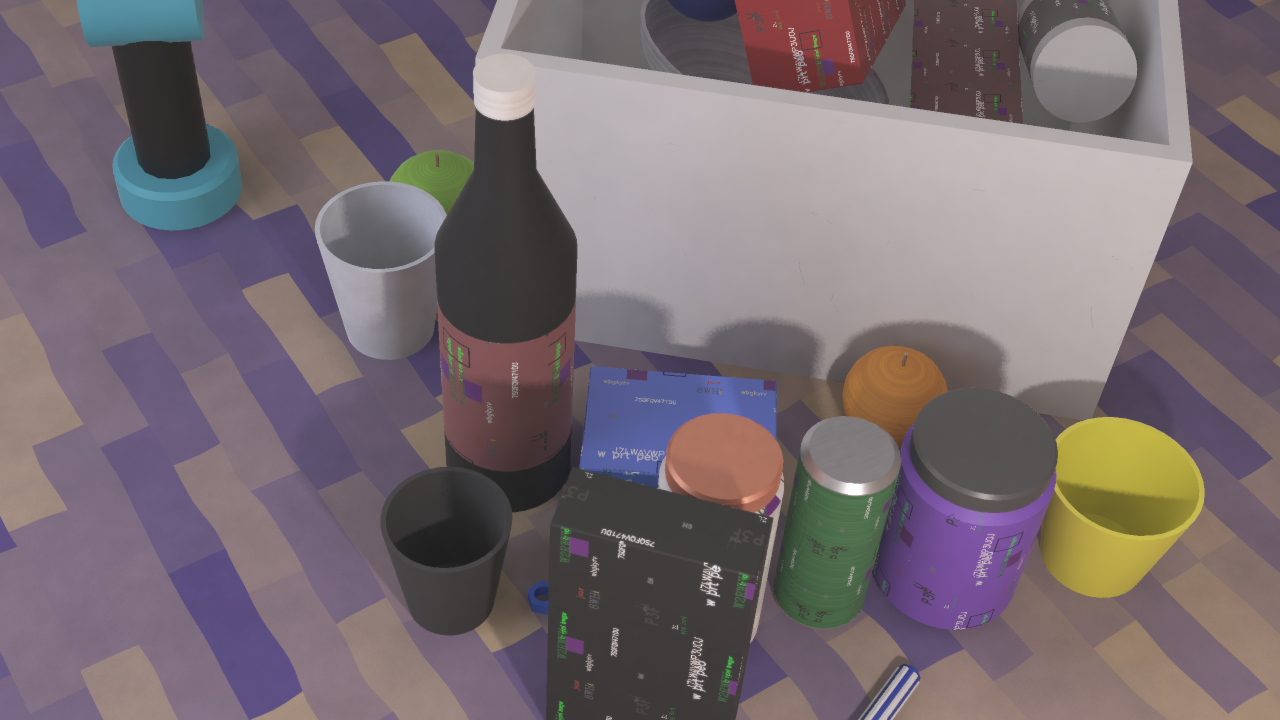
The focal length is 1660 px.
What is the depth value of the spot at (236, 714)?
897 mm

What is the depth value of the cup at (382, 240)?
1077 mm

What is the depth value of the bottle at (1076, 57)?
1006 mm

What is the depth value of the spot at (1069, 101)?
1019 mm

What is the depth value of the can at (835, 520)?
872 mm

